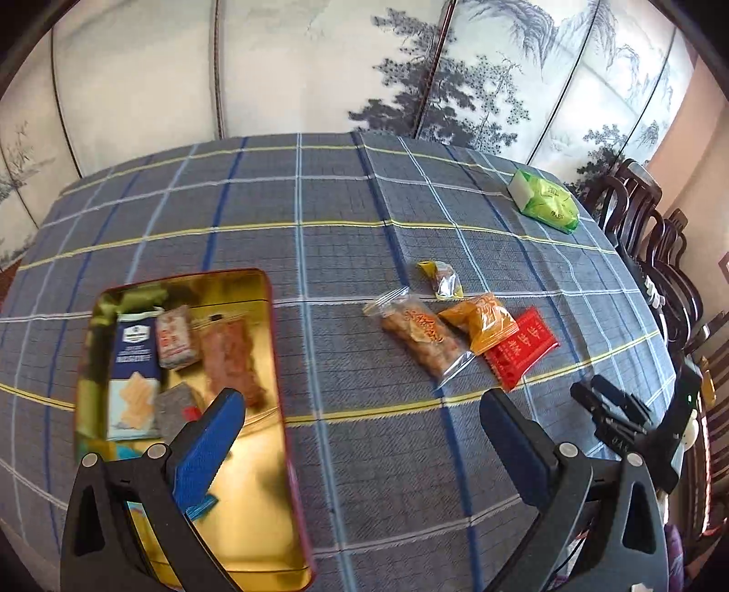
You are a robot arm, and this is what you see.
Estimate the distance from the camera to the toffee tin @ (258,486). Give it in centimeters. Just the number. 17.0
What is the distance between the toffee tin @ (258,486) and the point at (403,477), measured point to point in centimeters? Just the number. 11.2
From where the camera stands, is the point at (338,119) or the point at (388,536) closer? point at (388,536)
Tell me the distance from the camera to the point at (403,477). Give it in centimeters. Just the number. 19.0
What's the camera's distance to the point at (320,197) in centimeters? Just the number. 35.1
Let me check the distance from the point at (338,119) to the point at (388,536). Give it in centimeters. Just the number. 76.6
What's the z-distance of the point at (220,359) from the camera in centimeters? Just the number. 19.6
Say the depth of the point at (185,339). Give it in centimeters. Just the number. 19.5
